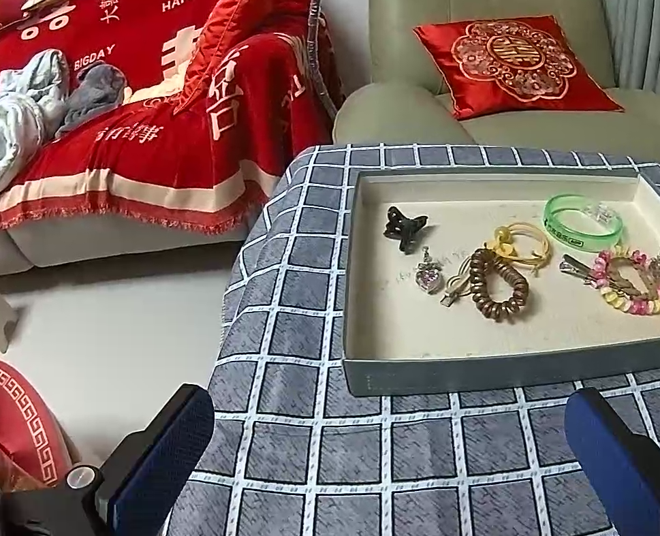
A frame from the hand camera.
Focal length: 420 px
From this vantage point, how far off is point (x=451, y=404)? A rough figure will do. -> 22 cm
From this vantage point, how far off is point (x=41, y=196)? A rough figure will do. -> 93 cm
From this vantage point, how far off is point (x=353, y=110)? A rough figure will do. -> 77 cm
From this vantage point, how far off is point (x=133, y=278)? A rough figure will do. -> 125 cm
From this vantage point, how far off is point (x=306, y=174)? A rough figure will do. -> 44 cm
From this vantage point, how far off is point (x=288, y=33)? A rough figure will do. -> 101 cm
